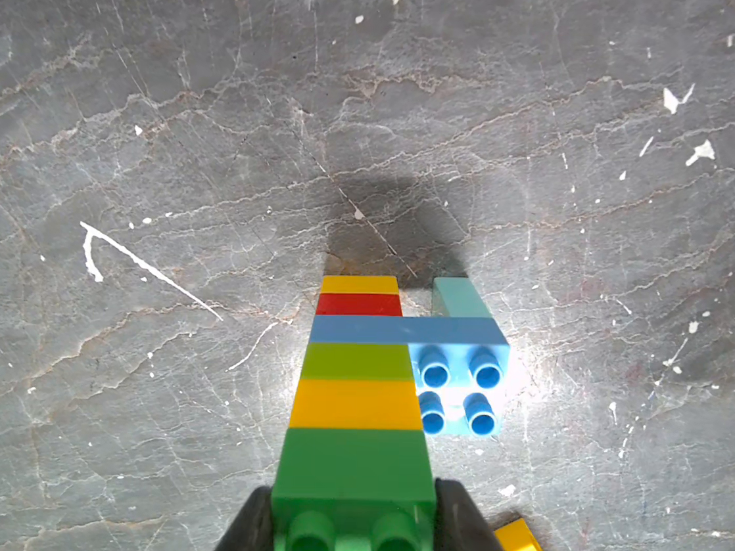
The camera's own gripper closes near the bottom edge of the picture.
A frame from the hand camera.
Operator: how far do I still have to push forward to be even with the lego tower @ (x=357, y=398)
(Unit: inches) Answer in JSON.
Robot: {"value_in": 0.8}
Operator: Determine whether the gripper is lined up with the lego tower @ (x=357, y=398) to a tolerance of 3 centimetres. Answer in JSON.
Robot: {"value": true}
